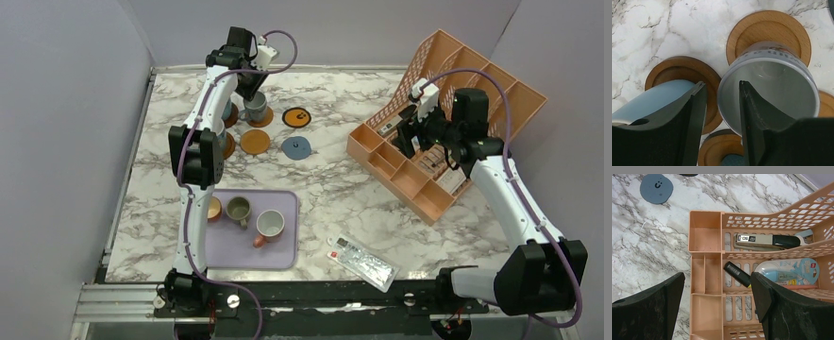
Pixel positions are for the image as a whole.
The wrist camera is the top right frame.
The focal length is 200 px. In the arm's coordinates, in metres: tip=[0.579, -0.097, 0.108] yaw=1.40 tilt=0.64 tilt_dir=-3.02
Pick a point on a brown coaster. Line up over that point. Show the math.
Brown coaster: pixel (767, 30)
Going straight down, the gripper lands at: (722, 84)
Offset right in the picture ≈ 0.031 m
Offset up in the picture ≈ 0.033 m
Picture right, in the arm's axes = (cos(yaw), sin(yaw)) = (cos(1.40), sin(1.40)) = (0.170, 0.985)
Picture up, in the arm's axes = (-sin(yaw), cos(yaw)) = (-0.985, 0.170)
Move = offset right * picture right + offset up * picture up = 0.031 * (0.170, 0.985) + 0.033 * (-0.985, 0.170) = (-0.027, 0.036) m
Goal = tip + move = (0.579, -0.097) + (-0.027, 0.036) = (0.552, -0.061) m
Length of the move = sqrt((-0.027)^2 + 0.036^2) = 0.045 m
Already lined up (within 0.02 m)? 0.045 >= 0.02, so no
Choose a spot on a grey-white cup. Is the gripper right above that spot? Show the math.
Grey-white cup: pixel (780, 83)
Going straight down, the gripper lands at: (722, 84)
Offset right in the picture ≈ 0.046 m
Offset up in the picture ≈ -0.017 m
Picture right, in the arm's axes = (cos(yaw), sin(yaw)) = (cos(1.40), sin(1.40)) = (0.170, 0.985)
Picture up, in the arm's axes = (-sin(yaw), cos(yaw)) = (-0.985, 0.170)
Move = offset right * picture right + offset up * picture up = 0.046 * (0.170, 0.985) + (-0.017) * (-0.985, 0.170) = (0.025, 0.042) m
Goal = tip + move = (0.579, -0.097) + (0.025, 0.042) = (0.604, -0.055) m
Length of the move = sqrt(0.025^2 + 0.042^2) = 0.049 m
Lined up (within 0.02 m)? 0.049 >= 0.02, so no
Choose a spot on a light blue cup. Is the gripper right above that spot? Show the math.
Light blue cup: pixel (655, 98)
Going straight down, the gripper lands at: (722, 84)
Offset right in the picture ≈ -0.065 m
Offset up in the picture ≈ -0.022 m
Picture right, in the arm's axes = (cos(yaw), sin(yaw)) = (cos(1.40), sin(1.40)) = (0.170, 0.985)
Picture up, in the arm's axes = (-sin(yaw), cos(yaw)) = (-0.985, 0.170)
Move = offset right * picture right + offset up * picture up = -0.065 * (0.170, 0.985) + (-0.022) * (-0.985, 0.170) = (0.011, -0.068) m
Goal = tip + move = (0.579, -0.097) + (0.011, -0.068) = (0.590, -0.165) m
Length of the move = sqrt(0.011^2 + (-0.068)^2) = 0.069 m
Lined up (within 0.02 m)? 0.069 >= 0.02, so no
